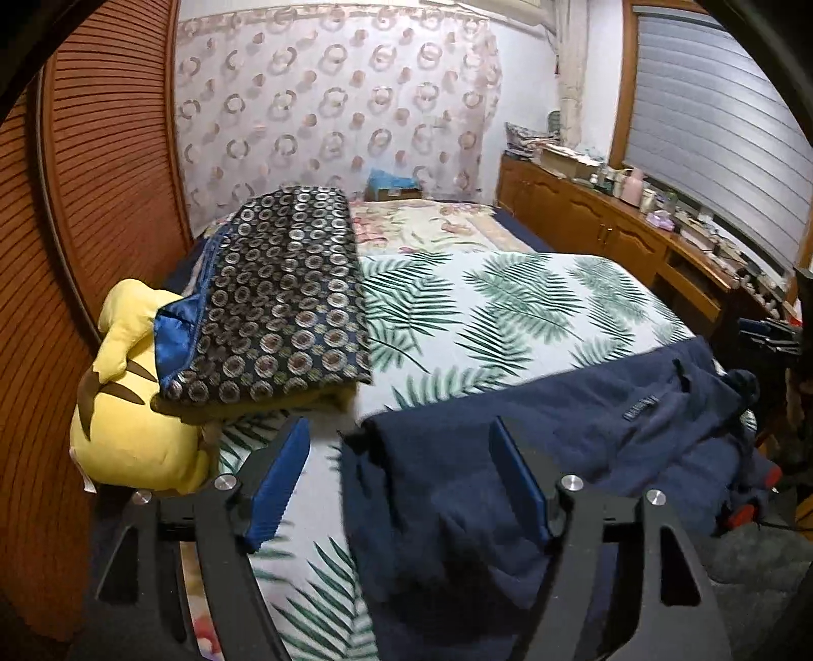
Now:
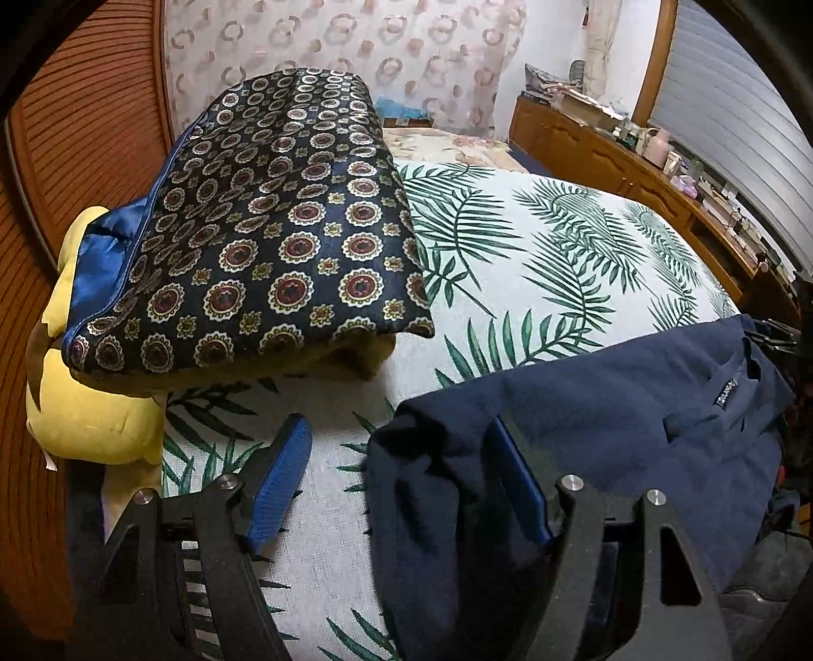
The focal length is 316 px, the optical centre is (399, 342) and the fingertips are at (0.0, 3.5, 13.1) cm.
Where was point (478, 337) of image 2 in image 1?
[414, 385]
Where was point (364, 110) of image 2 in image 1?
[343, 227]
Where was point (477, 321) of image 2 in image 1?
[416, 376]
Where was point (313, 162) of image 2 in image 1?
[308, 280]
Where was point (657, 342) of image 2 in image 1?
[562, 378]
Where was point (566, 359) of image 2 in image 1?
[476, 395]
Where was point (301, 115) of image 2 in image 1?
[299, 235]
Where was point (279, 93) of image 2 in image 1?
[282, 211]
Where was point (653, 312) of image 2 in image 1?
[574, 354]
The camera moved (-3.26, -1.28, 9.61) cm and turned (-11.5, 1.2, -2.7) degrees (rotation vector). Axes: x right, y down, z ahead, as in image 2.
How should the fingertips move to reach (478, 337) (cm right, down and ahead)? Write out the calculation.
Match in image 1: (414, 385)
Lens distortion: small
With the camera's turn undone = (414, 385) rotated by (11.5, -1.2, 2.7) degrees = (407, 322)
Parallax in x = 407 - 478 = -71 px
Pixels from centre = 407 - 399 = 8 px
Depth = (focal length * move right - pixels from centre * move ahead) / parallax = (316 * (-3.26) - 8 * 9.61) / (-71) = (-1030.16 - 76.88) / (-71) = -1107.04 / (-71) = 15.6 cm
Right of the camera = (x - centre x) * depth / focal length = (478 - 399) * 15.6 / 316 = 3.9 cm
Down from the camera = (y - centre y) * depth / focal length = (337 - 342) * 15.6 / 316 = -0.2 cm
From the fingertips = (right, down, depth) - fingertips = (3.9, -0.2, 15.6) - (0.0, 3.5, 13.1) = (3.9, -3.7, 2.5) cm
Between the fingers? no
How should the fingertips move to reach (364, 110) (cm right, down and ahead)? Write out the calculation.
Match in image 1: (343, 227)
Lens distortion: too large to triangulate
Estimated depth ≈ 18.5 cm
Right of the camera ≈ -2.5 cm
Down from the camera ≈ -17.1 cm
From the fingertips = (right, down, depth) - fingertips = (-2.5, -17.1, 18.5) - (0.0, 3.5, 13.1) = (-2.5, -20.6, 5.4) cm
Between the fingers? no
